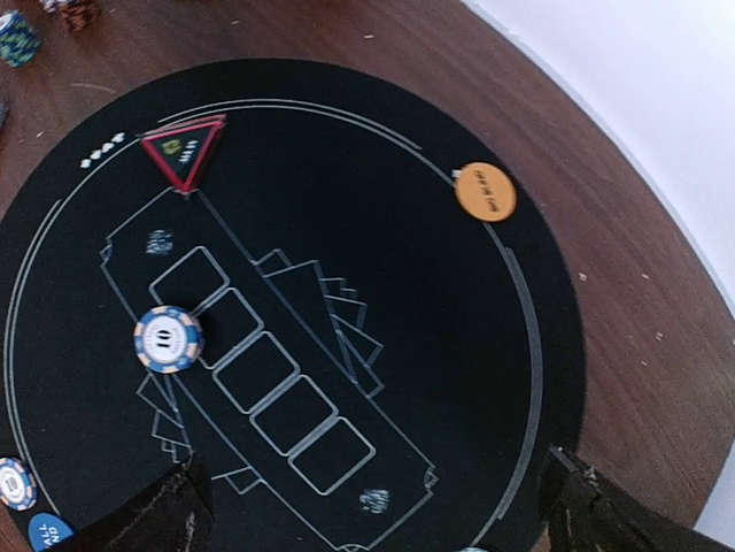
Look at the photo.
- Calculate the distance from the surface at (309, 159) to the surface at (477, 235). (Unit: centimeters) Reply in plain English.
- Around 13.3 cm.
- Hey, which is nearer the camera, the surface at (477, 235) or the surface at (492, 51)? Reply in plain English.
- The surface at (477, 235), it seems.
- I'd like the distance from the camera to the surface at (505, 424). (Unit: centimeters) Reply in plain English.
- Close to 25.0 cm.
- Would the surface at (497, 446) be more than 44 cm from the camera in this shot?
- No
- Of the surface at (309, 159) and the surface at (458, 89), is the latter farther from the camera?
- Yes
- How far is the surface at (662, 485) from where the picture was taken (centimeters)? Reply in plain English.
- Looks like 26.6 cm.
